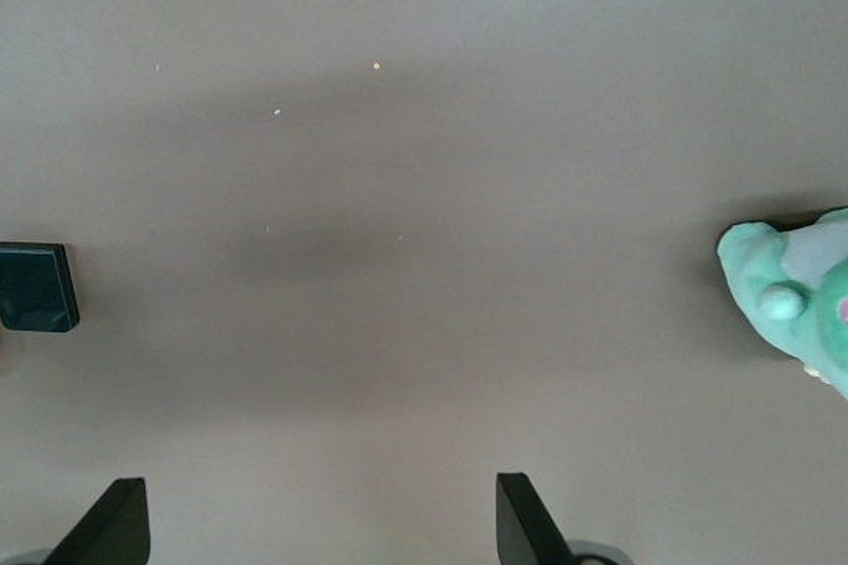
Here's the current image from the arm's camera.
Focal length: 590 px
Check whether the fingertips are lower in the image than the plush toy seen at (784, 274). Yes
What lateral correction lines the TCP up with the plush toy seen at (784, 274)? Right by 27.9 centimeters
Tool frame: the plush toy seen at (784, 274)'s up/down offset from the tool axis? Up by 3.3 centimeters
